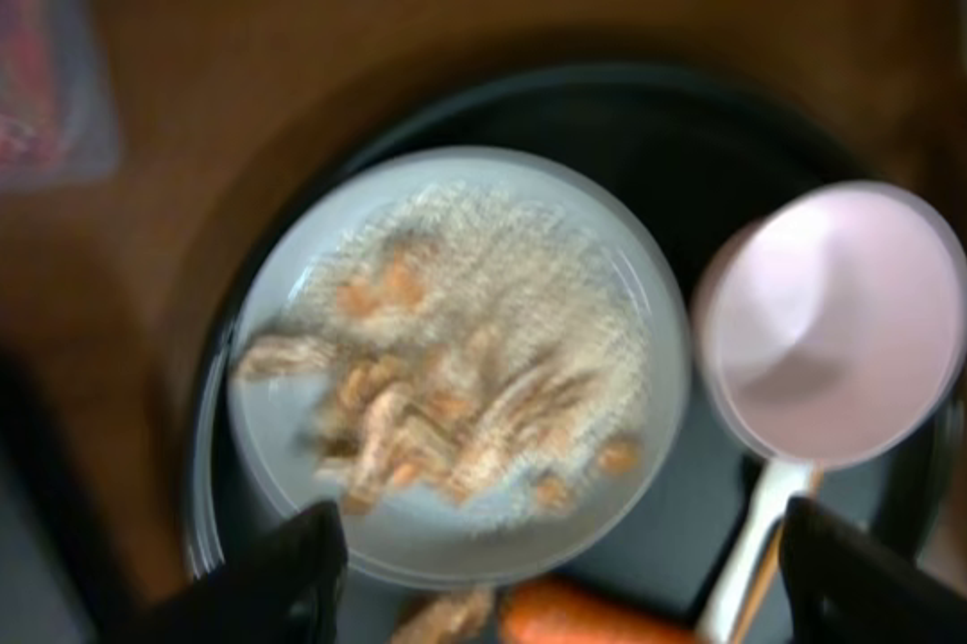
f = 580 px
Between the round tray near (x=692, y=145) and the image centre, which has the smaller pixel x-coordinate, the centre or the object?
The centre.

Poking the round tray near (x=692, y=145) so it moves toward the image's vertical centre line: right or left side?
Right.

